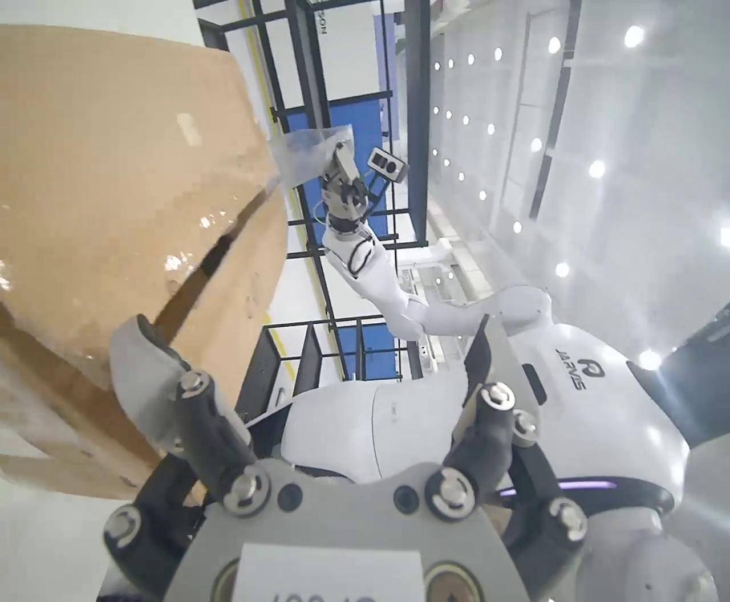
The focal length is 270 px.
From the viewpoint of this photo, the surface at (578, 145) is 4.00 m away.
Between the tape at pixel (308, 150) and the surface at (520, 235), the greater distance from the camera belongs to the surface at (520, 235).
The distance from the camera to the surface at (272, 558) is 0.05 m.
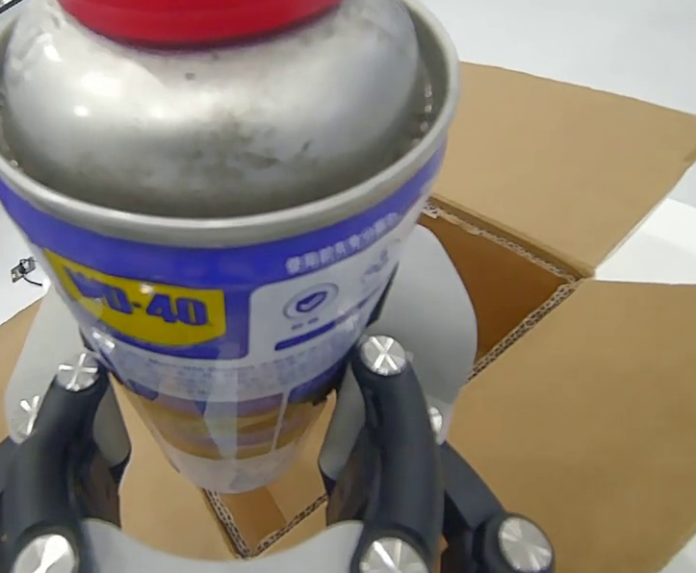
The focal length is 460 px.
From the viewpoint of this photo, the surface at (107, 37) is 0.04 m away.
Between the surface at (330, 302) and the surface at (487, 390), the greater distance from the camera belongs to the surface at (487, 390).
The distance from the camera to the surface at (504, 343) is 0.27 m.
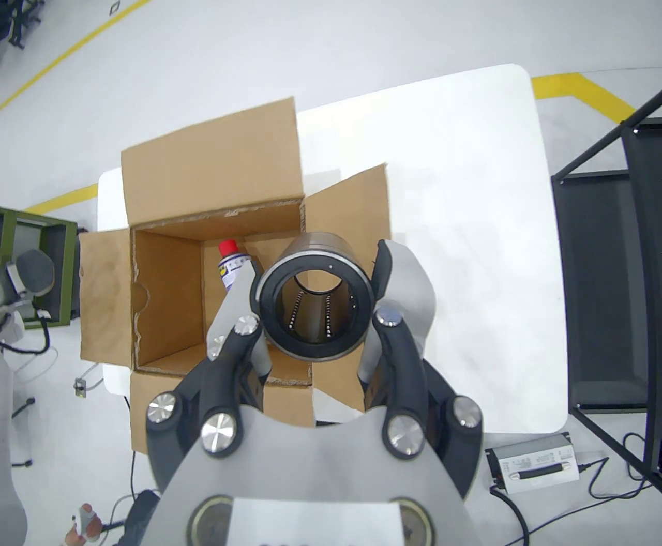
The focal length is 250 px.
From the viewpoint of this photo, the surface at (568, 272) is 0.82 m away.
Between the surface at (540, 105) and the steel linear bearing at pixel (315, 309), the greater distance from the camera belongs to the surface at (540, 105).
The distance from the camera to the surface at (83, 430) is 1.45 m.
